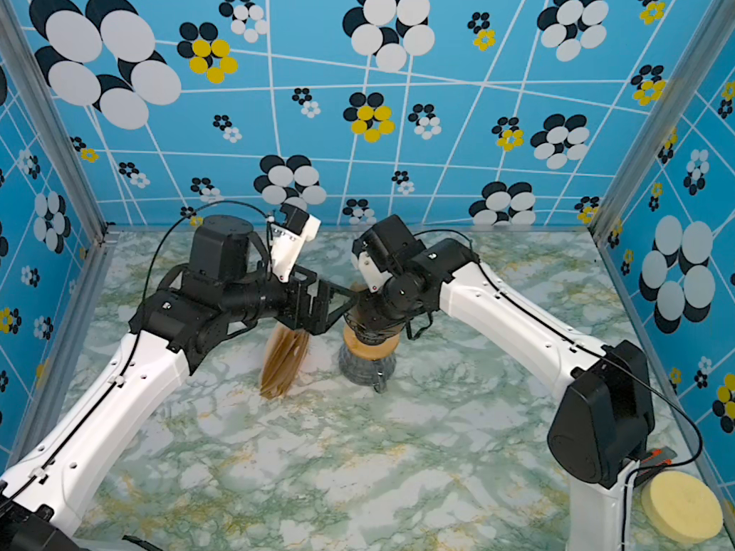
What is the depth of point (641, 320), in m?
1.12
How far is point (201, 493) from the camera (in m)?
0.85
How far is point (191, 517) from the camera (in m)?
0.83
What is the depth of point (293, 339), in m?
0.95
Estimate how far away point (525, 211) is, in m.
1.23
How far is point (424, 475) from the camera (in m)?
0.88
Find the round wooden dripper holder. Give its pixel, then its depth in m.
(371, 352), 0.904 m
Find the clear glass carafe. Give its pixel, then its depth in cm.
(377, 373), 90.1 cm
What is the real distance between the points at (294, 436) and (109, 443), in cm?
49.9
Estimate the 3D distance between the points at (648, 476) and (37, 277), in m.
1.15
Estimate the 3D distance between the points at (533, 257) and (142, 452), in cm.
90.1
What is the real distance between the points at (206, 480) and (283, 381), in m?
0.20
